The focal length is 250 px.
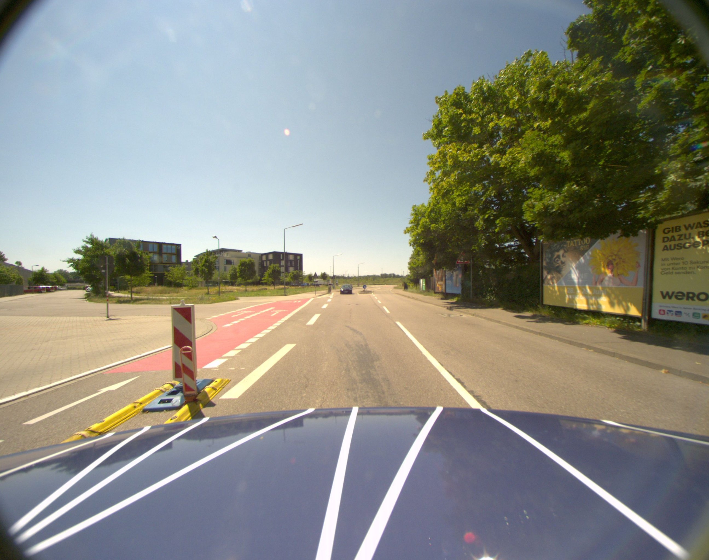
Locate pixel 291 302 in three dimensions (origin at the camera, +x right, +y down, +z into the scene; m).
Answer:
(-5.78, 1.73, 22.40)

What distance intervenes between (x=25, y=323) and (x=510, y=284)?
78.9 ft

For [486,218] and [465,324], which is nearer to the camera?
[465,324]

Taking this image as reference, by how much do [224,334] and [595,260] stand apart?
1283cm

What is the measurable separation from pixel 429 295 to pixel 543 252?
15820mm

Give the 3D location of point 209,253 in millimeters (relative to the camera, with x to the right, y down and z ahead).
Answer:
(-22679, -4576, 38644)

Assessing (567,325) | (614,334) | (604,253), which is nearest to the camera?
(614,334)

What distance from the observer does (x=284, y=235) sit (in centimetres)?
3074

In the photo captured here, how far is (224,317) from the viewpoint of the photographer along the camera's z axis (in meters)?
13.3

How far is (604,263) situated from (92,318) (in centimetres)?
2323

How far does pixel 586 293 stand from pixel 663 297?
216cm

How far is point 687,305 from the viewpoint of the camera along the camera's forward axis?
19.4 feet

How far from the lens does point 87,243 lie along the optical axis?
36887 millimetres

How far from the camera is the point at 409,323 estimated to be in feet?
33.3

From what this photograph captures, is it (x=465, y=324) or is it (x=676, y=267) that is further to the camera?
(x=465, y=324)

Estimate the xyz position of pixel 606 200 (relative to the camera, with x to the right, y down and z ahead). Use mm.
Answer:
(5824, -1919, 5782)

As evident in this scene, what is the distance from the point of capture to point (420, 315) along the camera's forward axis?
12773mm

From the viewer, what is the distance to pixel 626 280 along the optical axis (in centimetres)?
728

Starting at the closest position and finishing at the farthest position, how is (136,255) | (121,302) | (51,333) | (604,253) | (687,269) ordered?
(687,269)
(604,253)
(51,333)
(121,302)
(136,255)

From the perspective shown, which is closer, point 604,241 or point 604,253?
point 604,241

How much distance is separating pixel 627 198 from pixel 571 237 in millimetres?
1458

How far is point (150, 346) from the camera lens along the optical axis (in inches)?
283

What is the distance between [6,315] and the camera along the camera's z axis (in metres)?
15.2
